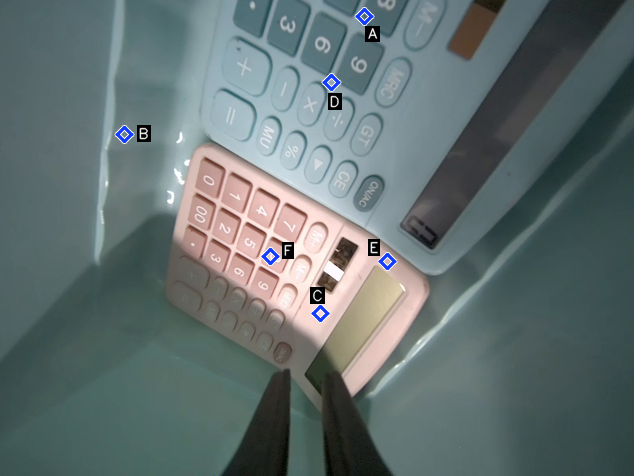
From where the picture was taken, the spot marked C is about 16.1 cm away.
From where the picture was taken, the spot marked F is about 15.2 cm away.
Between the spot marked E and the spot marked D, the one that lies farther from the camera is the spot marked E.
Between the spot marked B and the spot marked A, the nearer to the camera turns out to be the spot marked A.
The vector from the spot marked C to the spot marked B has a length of 13.6 cm.
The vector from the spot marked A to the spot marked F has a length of 11.2 cm.
